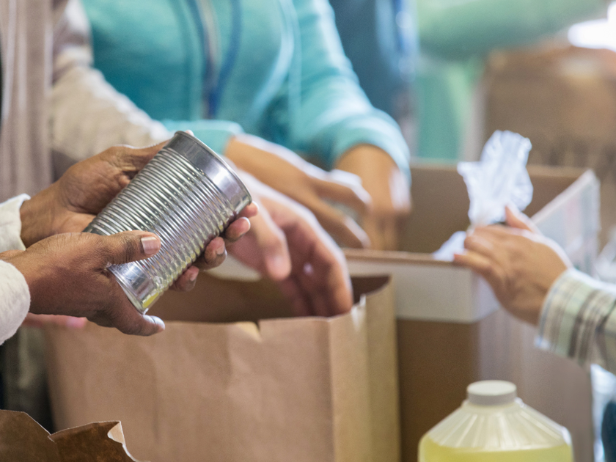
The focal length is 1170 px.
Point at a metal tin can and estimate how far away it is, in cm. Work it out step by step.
Pixel: (172, 214)
Edge pixels: (123, 287), (213, 152)
Size in the image = sqrt((213 - 123)^2 + (287 - 152)^2) = 162 px
Actual size: about 10.7 cm
Depth = focal length * actual size / size in the image = 1170 * 10.7 / 162 = 77.3 cm
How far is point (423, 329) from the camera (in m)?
0.98
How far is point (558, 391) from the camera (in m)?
1.13
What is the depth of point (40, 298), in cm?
74.2
